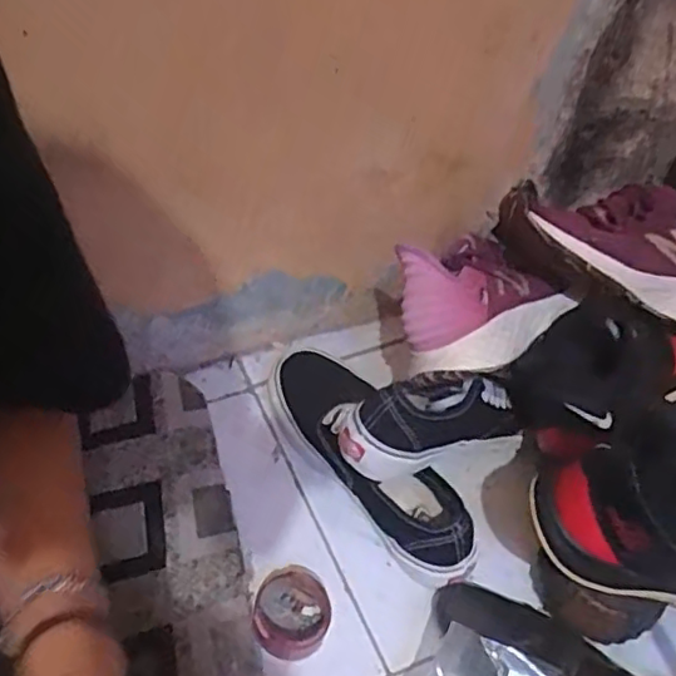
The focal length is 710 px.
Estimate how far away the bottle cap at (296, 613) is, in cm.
55.7
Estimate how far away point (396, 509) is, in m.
0.61
